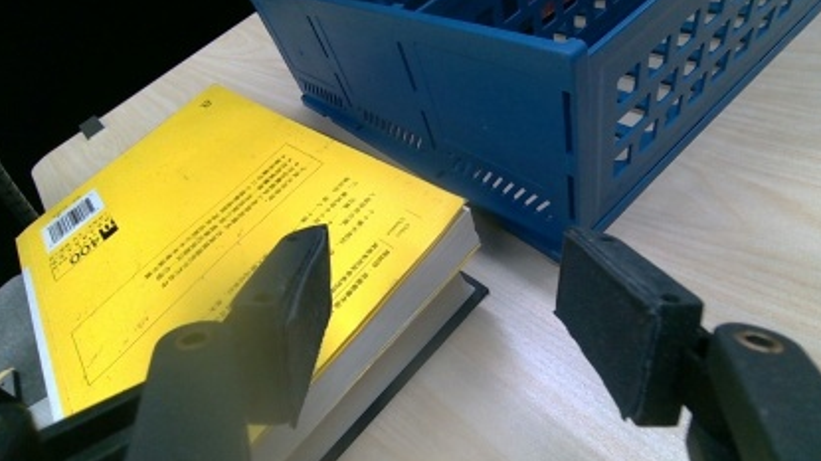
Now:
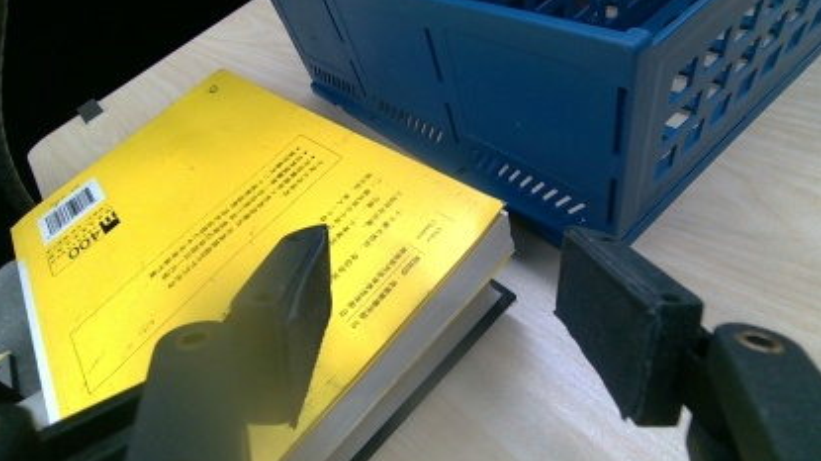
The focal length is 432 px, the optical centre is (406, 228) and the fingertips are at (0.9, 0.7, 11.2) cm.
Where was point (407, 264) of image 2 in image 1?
[378, 257]
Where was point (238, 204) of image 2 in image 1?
[227, 209]
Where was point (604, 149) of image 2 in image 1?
[559, 148]
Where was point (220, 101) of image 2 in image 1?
[213, 115]
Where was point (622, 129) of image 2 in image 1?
[571, 129]
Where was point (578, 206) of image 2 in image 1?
[544, 204]
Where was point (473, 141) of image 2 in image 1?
[449, 146]
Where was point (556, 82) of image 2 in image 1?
[512, 88]
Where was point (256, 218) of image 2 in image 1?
[243, 221]
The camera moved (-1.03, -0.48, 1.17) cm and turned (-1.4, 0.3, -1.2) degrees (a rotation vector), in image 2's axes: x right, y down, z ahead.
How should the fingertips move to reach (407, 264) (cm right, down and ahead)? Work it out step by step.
Same point in image 1: (378, 257)
Lens distortion: small
With the camera's turn undone = (378, 257) rotated by (1.4, -0.3, 1.2) degrees = (375, 246)
Shift in x = 375 - 407 = -32 px
Pixels from centre = 375 - 406 = -31 px
Depth = (focal length * move right - pixels from centre * move ahead) / shift = (432 * (-1.03) - (-31) * 1.17) / (-32) = (-444.96 - (-36.27)) / (-32) = -408.69 / (-32) = 12.8 cm
Right of the camera = (x - centre x) * depth / focal length = (407 - 406) * 12.8 / 432 = 0.0 cm
Down from the camera = (y - centre y) * depth / focal length = (264 - 228) * 12.8 / 432 = 1.1 cm
Offset = (right, down, depth) - fingertips = (0.0, 1.1, 12.8) - (0.9, 0.7, 11.2) = (-0.9, 0.4, 1.6) cm
If I closed now, would that point be between the fingertips? maybe
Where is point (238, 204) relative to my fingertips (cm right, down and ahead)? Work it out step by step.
Same point in image 1: (227, 209)
Lens distortion: small
With the camera's turn undone = (227, 209) rotated by (1.4, -0.3, 1.2) degrees = (225, 195)
Shift in x = 225 - 238 = -13 px
Pixels from centre = 225 - 406 = -181 px
Depth = (focal length * move right - pixels from centre * move ahead) / shift = (432 * (-1.03) - (-181) * 1.17) / (-13) = (-444.96 - (-211.77)) / (-13) = -233.19 / (-13) = 17.9 cm
Right of the camera = (x - centre x) * depth / focal length = (238 - 406) * 17.9 / 432 = -7.0 cm
Down from the camera = (y - centre y) * depth / focal length = (204 - 228) * 17.9 / 432 = -1.0 cm
Offset = (right, down, depth) - fingertips = (-7.0, -1.0, 17.9) - (0.9, 0.7, 11.2) = (-7.9, -1.7, 6.7) cm
If I closed now, would that point be between the fingertips? no
